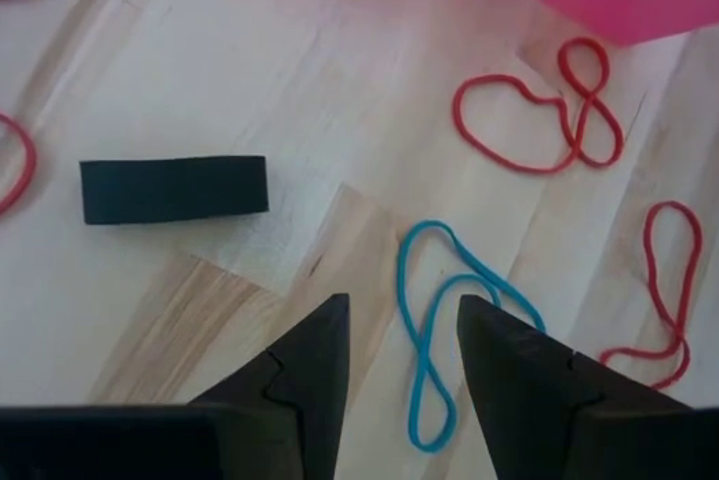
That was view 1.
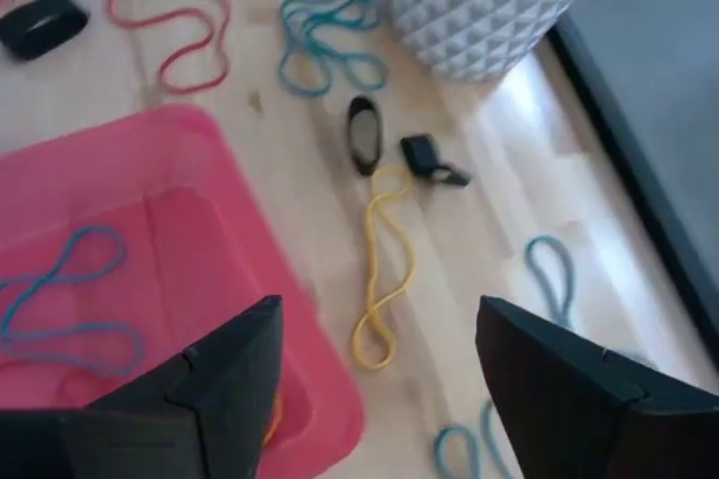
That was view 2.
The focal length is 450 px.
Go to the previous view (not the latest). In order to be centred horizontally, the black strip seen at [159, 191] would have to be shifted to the right.
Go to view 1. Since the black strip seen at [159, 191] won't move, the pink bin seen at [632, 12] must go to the left in the image to meet it.
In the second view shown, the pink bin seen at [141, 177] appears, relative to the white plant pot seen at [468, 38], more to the left.
